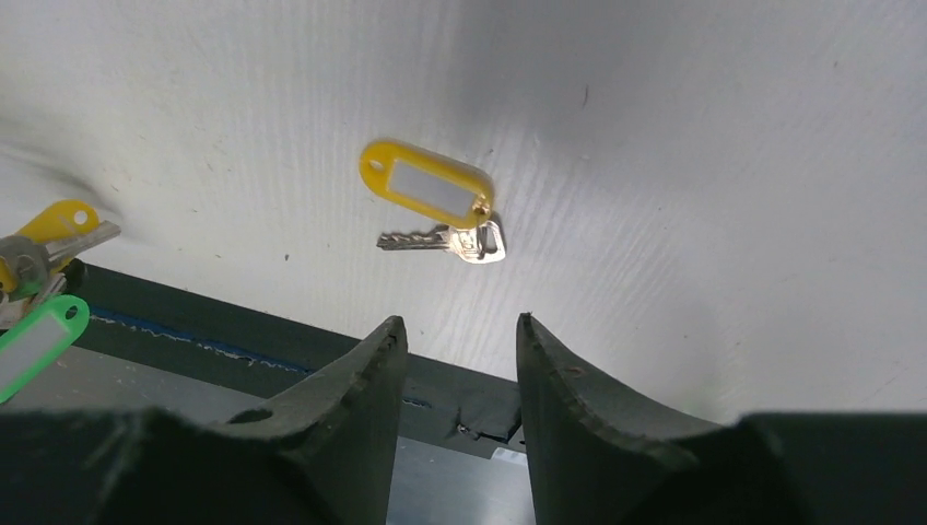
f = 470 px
Trimming the picture from its left side, which would disappear sooner: the yellow tag near (x=69, y=218) or the yellow-tagged key near (x=420, y=179)? the yellow tag
If a laser pointer's dot moved from the yellow tag near (x=69, y=218) to the yellow-tagged key near (x=420, y=179) on a screen displaying this picture, would it travel left or right? right
